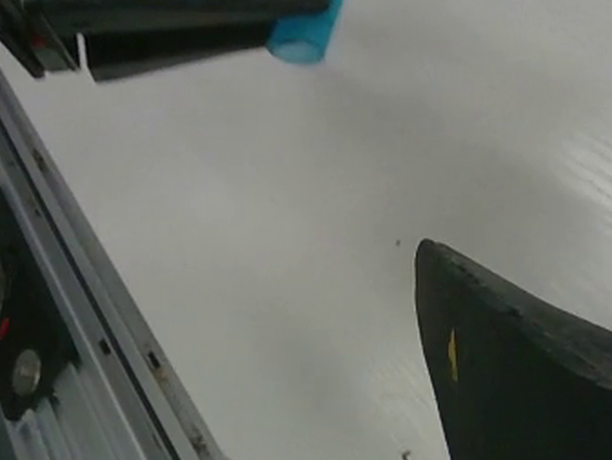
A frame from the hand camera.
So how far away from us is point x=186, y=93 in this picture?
17.4 inches.
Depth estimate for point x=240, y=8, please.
8.0 inches.
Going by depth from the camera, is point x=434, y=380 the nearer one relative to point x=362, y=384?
Yes.
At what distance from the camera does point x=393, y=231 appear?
12.8 inches.
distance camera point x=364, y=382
12.4 inches.
